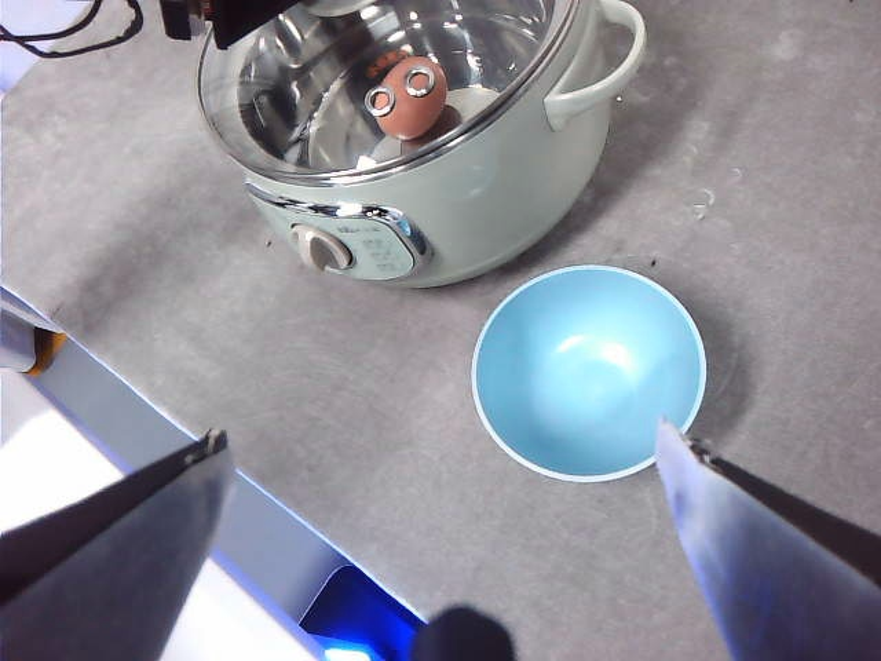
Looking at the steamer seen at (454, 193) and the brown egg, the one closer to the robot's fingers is the steamer.
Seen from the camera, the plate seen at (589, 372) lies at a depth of 37.4 centimetres.
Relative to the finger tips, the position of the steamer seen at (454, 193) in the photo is higher.
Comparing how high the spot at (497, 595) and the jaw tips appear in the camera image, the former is lower.
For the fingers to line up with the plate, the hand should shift 8.4 centimetres to the right.
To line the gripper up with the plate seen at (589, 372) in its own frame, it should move 8.4 centimetres to the right and 8.8 centimetres down.
